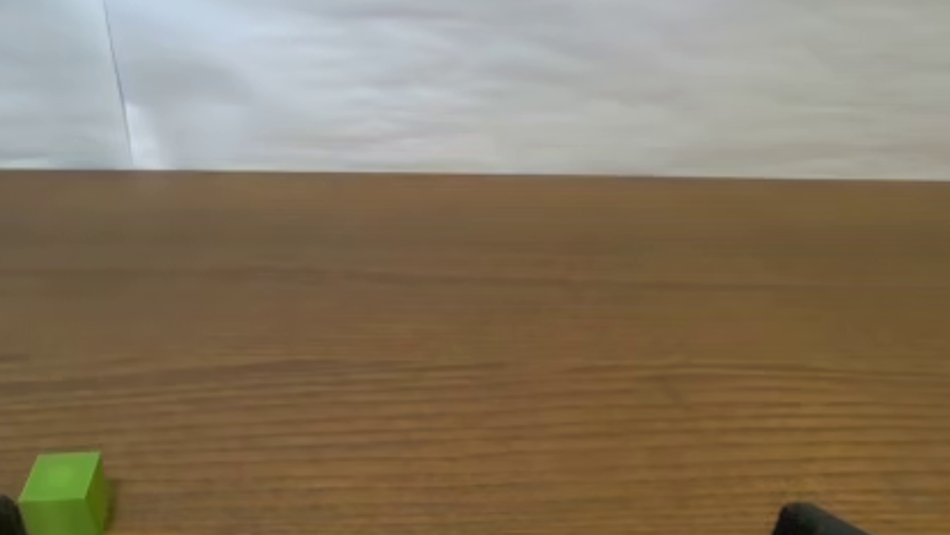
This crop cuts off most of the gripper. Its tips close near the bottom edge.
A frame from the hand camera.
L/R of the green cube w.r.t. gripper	Left
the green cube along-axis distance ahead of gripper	5.1 inches
